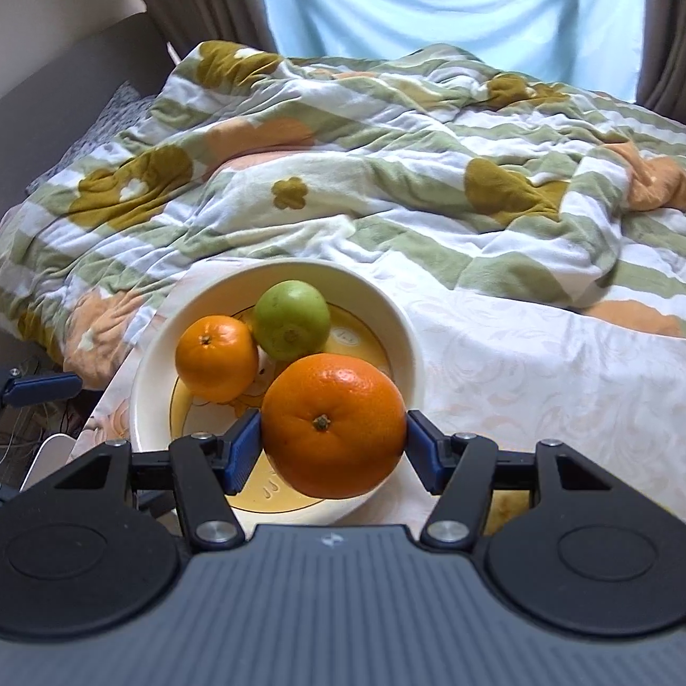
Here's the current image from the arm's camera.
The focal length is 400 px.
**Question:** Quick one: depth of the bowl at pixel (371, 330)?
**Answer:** 26.6 centimetres

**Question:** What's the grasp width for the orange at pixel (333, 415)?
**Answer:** 4.7 centimetres

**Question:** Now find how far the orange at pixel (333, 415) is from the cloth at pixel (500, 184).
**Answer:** 55.2 centimetres

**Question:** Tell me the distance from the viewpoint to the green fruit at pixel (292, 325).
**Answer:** 24.0 centimetres

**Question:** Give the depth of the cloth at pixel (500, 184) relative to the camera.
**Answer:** 53.9 centimetres

